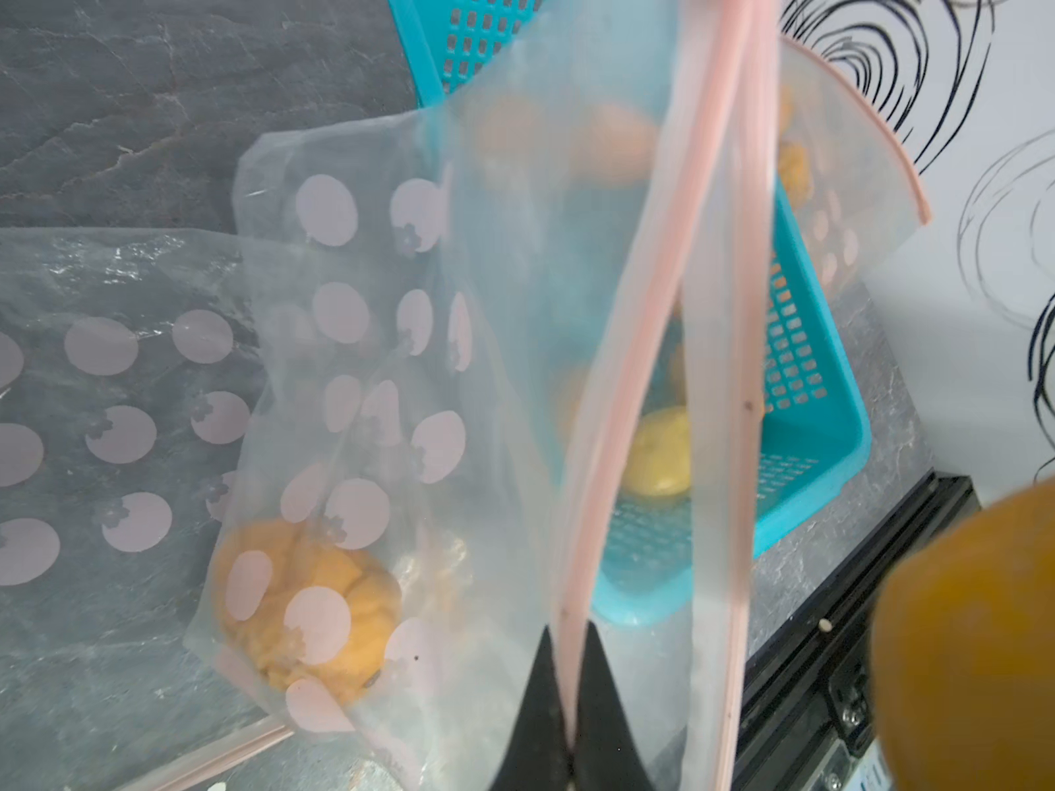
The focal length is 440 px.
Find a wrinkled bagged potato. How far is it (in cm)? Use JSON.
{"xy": [308, 609], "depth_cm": 19.9}
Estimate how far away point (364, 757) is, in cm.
22.6
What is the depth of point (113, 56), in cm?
24.0
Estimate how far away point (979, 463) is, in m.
0.584
